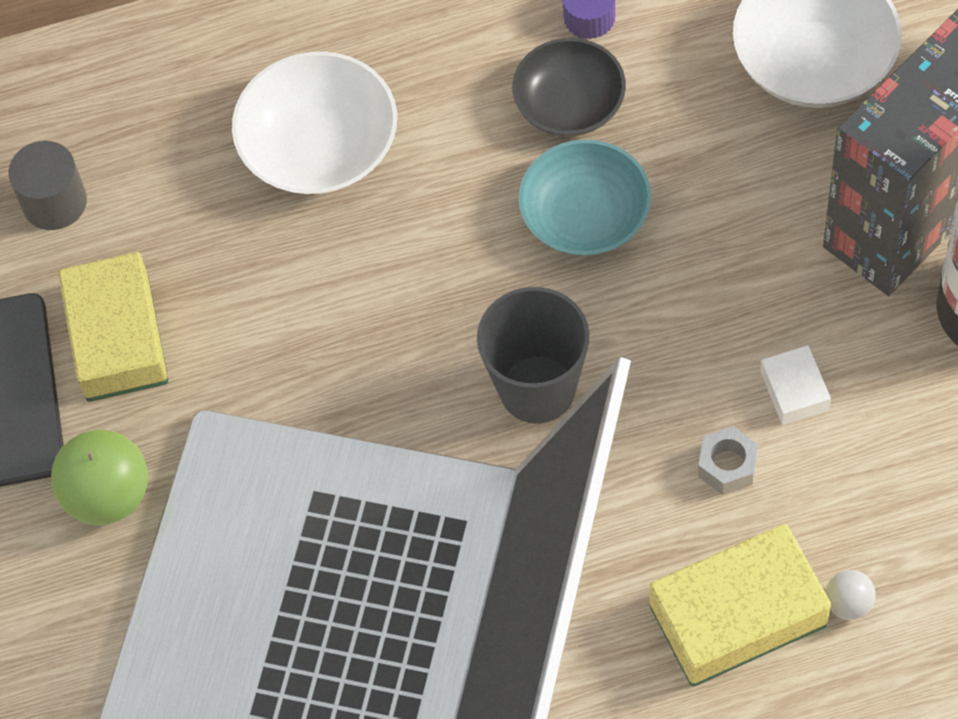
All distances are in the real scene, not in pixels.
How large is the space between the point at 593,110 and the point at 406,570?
1.303ft

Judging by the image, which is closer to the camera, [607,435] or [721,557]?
[607,435]

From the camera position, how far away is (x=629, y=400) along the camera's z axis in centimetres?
189.2

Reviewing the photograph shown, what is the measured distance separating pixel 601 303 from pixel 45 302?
1.341ft

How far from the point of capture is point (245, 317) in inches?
76.36

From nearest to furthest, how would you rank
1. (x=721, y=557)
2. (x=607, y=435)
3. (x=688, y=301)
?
(x=607, y=435)
(x=721, y=557)
(x=688, y=301)

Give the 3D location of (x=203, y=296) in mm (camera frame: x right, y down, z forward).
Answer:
(-202, -46, 1950)

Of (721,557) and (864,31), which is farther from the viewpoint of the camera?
(864,31)

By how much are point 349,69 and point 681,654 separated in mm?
527

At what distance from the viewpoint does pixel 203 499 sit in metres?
1.863

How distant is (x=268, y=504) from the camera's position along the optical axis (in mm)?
1859

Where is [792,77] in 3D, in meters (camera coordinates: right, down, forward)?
(0.236, -0.212, 2.001)

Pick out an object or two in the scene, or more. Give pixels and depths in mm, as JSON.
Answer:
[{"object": "bowl", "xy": [314, 123], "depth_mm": 2007}, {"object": "cup", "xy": [534, 351], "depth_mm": 1902}]

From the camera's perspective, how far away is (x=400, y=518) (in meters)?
1.847

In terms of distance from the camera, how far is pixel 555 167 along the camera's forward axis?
6.454 ft

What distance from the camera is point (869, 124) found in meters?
1.791

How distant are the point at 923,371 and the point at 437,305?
35.3 centimetres

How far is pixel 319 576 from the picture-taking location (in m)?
1.831
